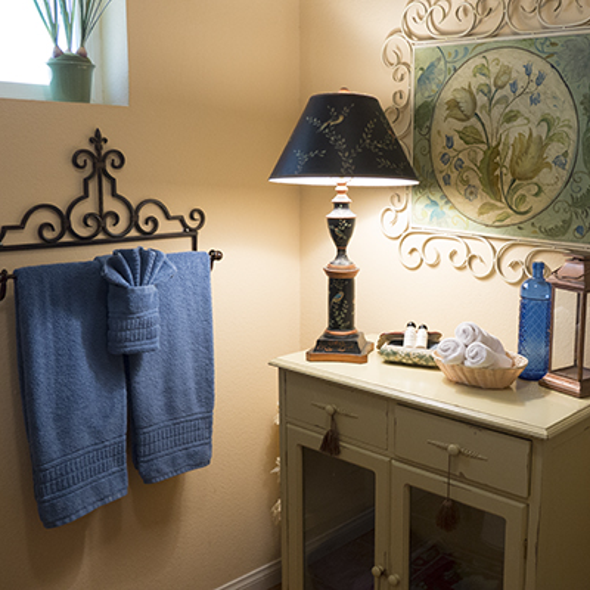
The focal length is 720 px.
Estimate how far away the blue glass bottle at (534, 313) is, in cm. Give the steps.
Endpoints: (537, 260), (531, 380)
Physical size ≈ 28.8 cm
Size in the image = sqrt((537 - 531)^2 + (380 - 260)^2) = 120 px
Distance = focal length * physical size / size in the image = 720 * 28.8 / 120 = 172.8 cm
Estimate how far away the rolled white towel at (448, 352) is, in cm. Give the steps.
Endpoints: (435, 351), (464, 351)
Physical size ≈ 6.7 cm
Size in the image = 464 - 435 = 29 px
Distance = focal length * physical size / size in the image = 720 * 6.7 / 29 = 166.3 cm
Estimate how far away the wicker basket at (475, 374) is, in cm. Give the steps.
Endpoints: (435, 361), (528, 362)
Physical size ≈ 21.2 cm
Size in the image = sqrt((528 - 435)^2 + (362 - 361)^2) = 93 px
Distance = focal length * physical size / size in the image = 720 * 21.2 / 93 = 164.1 cm
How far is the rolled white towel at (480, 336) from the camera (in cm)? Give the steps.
Endpoints: (459, 324), (504, 354)
Physical size ≈ 12.4 cm
Size in the image = sqrt((504 - 459)^2 + (354 - 324)^2) = 54 px
Distance = focal length * physical size / size in the image = 720 * 12.4 / 54 = 165.3 cm
